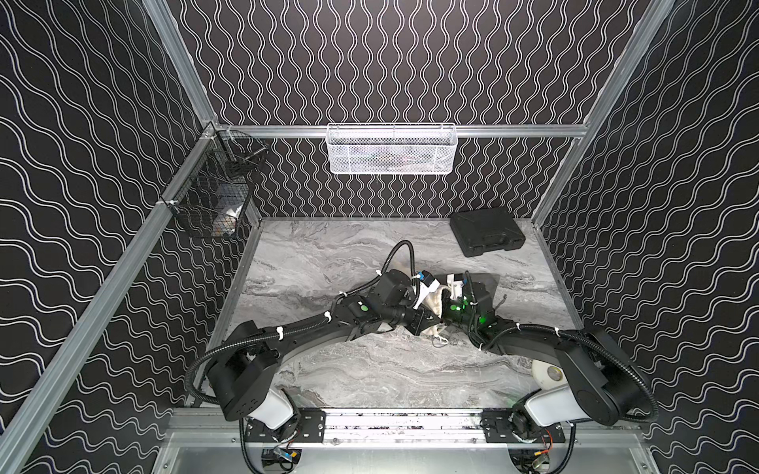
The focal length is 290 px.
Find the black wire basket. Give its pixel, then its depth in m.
(225, 159), 0.979 m
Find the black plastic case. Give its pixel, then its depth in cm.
(476, 232), 110.7 cm
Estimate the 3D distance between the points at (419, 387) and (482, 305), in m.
0.32
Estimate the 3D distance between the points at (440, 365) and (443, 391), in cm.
7.1
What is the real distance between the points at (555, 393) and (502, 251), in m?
0.64
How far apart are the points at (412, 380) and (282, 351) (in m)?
0.50
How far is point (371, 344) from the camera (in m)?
0.90
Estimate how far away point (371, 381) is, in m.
0.83
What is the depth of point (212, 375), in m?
0.46
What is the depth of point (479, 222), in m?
1.15
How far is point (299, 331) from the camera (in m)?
0.50
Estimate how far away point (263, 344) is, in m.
0.46
